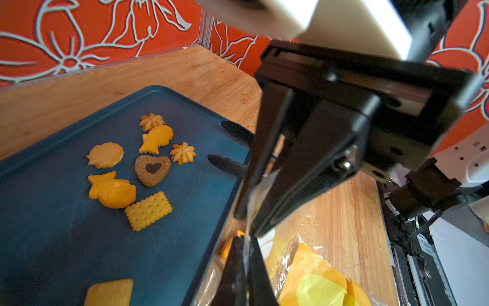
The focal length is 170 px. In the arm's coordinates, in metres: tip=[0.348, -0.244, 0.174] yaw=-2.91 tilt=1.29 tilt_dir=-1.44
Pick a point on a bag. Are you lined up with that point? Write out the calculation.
Bag: at (304, 264)
Where the gripper would land if lowered straight down: (206, 293)
Error right in the picture ≈ 0.138 m
Error up in the picture ≈ 0.037 m
Picture right, in the arm's axes = (cos(yaw), sin(yaw)) = (cos(-2.91), sin(-2.91)) = (-0.973, -0.230)
Picture up, in the arm's axes = (-sin(yaw), cos(yaw)) = (0.230, -0.973)
Move = error right · picture right + error up · picture up = 0.138 · (-0.973, -0.230) + 0.037 · (0.230, -0.973) = (-0.126, -0.068) m
New position = tip + move = (0.348, -0.244) + (-0.126, -0.068) = (0.222, -0.312) m
Length of the move = √((-0.126)² + (-0.068)²) = 0.143 m
Lined up (within 0.02 m)? 0.143 ≥ 0.02, so no
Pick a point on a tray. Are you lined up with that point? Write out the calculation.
Tray: at (53, 225)
Where the gripper would land if lowered straight down: (206, 293)
Error right in the picture ≈ -0.176 m
Error up in the picture ≈ 0.048 m
Picture right, in the arm's axes = (cos(yaw), sin(yaw)) = (cos(-2.91), sin(-2.91)) = (-0.973, -0.230)
Picture up, in the arm's axes = (-sin(yaw), cos(yaw)) = (0.230, -0.973)
Move = error right · picture right + error up · picture up = -0.176 · (-0.973, -0.230) + 0.048 · (0.230, -0.973) = (0.182, -0.006) m
New position = tip + move = (0.348, -0.244) + (0.182, -0.006) = (0.530, -0.250) m
Length of the move = √(0.182² + (-0.006)²) = 0.182 m
Lined up (within 0.02 m)? 0.182 ≥ 0.02, so no
